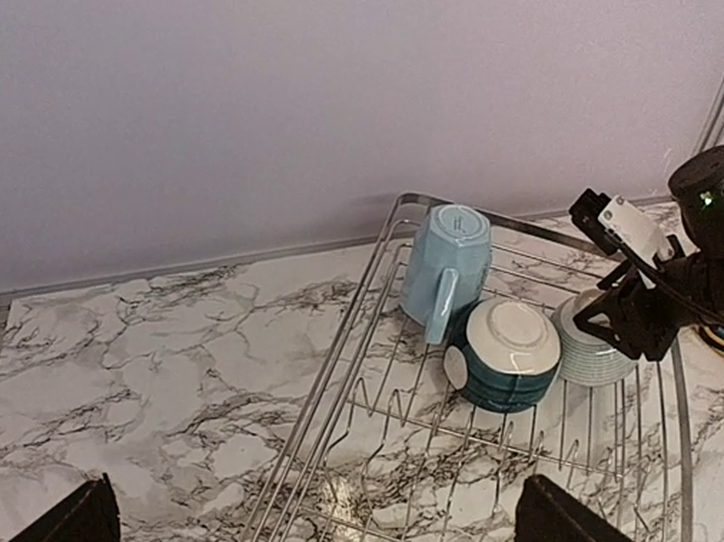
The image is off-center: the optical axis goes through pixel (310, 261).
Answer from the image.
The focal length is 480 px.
1. Where in 3D space is the pale blue mug, relative to the camera? Use the camera axes x right, y down, z forward and give the answer in cm.
12.2, 1.1, 42.1
